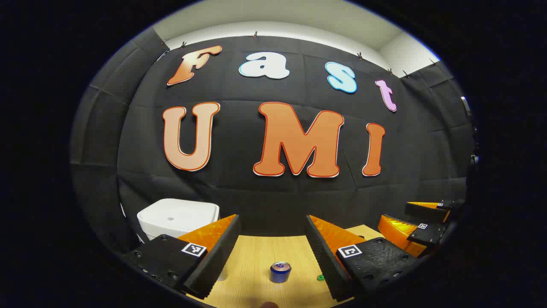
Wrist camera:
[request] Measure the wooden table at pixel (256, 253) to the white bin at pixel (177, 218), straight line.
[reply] 0.402m
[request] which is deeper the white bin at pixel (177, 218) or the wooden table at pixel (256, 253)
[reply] The wooden table
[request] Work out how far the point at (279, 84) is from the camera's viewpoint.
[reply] 0.514m
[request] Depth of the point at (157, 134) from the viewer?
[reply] 0.471m
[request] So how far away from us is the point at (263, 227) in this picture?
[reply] 0.561m
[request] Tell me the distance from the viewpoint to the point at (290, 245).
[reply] 0.531m
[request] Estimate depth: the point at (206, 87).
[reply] 0.497m
